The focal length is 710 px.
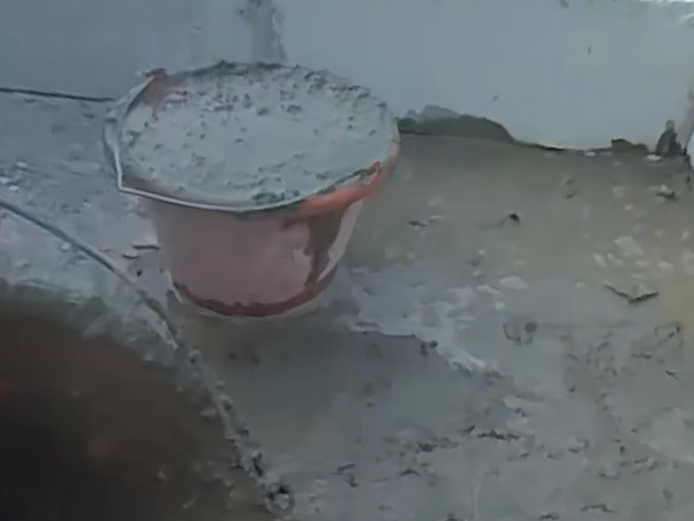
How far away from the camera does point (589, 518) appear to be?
0.50 meters

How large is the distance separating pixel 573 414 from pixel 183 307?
1.178 ft

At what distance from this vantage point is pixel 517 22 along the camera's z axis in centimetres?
88.0

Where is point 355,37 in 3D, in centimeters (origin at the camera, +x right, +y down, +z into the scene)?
(1.1, -28.1, 90.1)

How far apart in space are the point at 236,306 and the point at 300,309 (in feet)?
0.19

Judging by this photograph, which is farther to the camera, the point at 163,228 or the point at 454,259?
the point at 454,259

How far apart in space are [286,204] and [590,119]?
0.57 metres

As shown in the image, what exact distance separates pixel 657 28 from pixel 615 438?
54.6 cm

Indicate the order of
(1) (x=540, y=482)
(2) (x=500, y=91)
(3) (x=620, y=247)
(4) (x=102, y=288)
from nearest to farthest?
(1) (x=540, y=482) < (4) (x=102, y=288) < (3) (x=620, y=247) < (2) (x=500, y=91)

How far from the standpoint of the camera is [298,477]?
1.656ft

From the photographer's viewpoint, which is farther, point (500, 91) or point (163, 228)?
point (500, 91)

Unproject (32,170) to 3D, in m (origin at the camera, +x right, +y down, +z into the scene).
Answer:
(-0.364, -0.105, 0.829)

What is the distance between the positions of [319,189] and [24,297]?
0.998ft

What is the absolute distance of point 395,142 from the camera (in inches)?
24.20

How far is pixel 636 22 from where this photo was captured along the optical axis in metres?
0.86

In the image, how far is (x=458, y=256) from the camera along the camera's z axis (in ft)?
2.46

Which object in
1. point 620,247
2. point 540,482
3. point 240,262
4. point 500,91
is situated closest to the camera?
point 540,482

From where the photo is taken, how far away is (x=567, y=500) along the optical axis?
1.672 ft

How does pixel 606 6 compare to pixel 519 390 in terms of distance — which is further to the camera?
pixel 606 6

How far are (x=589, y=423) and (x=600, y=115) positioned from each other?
50.7cm

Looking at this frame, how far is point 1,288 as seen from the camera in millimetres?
255

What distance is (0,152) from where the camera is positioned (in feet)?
2.77

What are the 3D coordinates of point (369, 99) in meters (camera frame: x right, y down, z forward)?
(0.021, -0.151, 0.671)
